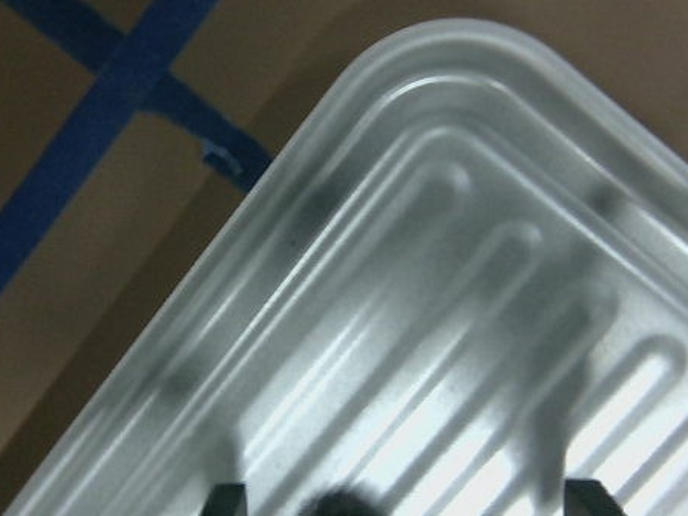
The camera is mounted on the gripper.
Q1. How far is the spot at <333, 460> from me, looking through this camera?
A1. Approx. 155 mm

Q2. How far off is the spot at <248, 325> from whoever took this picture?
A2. Approx. 148 mm

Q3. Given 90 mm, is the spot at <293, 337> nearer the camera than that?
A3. No

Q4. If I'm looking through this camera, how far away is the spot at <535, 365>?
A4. Approx. 151 mm

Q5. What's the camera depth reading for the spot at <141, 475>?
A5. Approx. 154 mm

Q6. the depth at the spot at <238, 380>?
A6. Approx. 151 mm

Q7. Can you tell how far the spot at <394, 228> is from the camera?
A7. Approx. 146 mm

